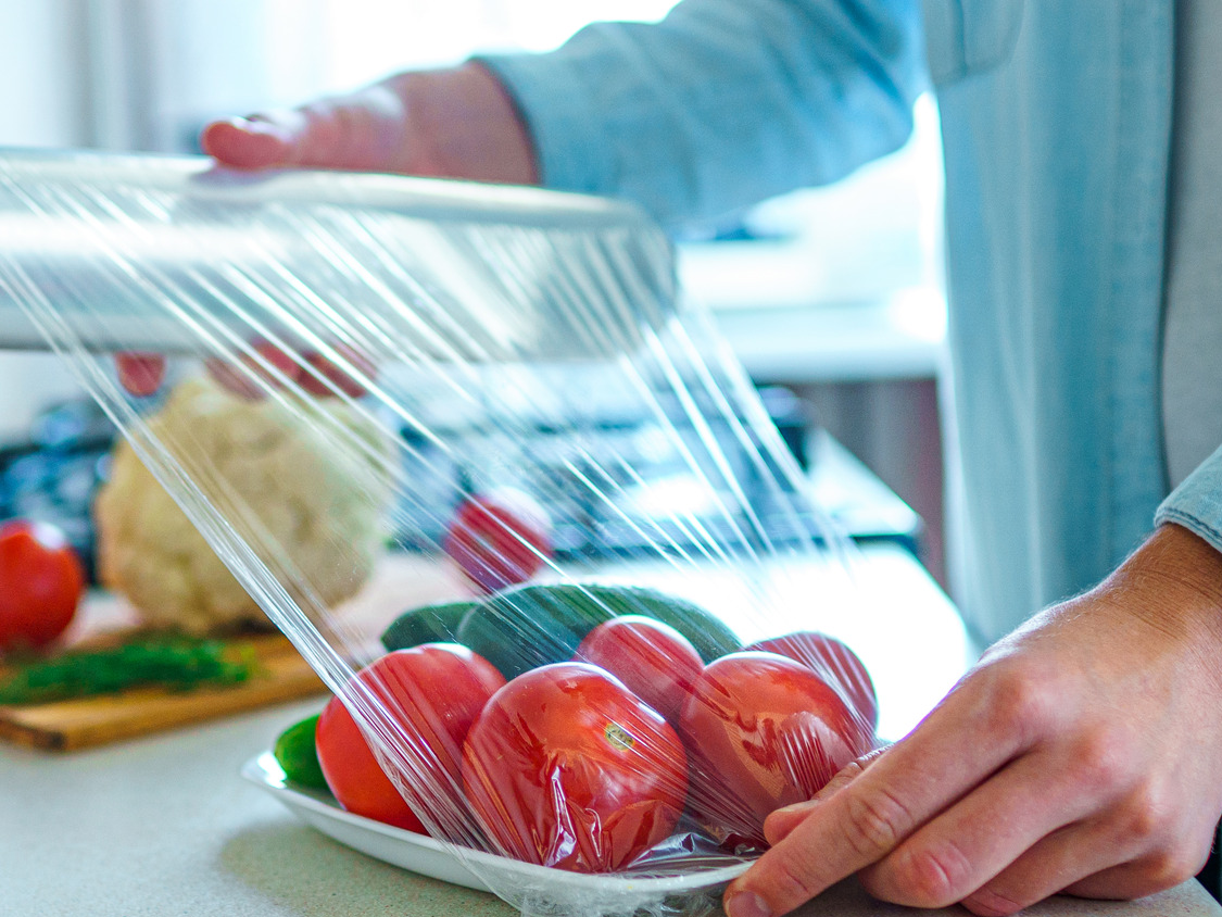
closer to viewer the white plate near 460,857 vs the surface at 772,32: The white plate near 460,857
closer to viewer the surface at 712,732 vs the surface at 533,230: The surface at 712,732
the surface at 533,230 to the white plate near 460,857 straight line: 29.3 cm
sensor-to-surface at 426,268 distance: 64.9 cm
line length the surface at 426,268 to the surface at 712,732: 22.5 cm
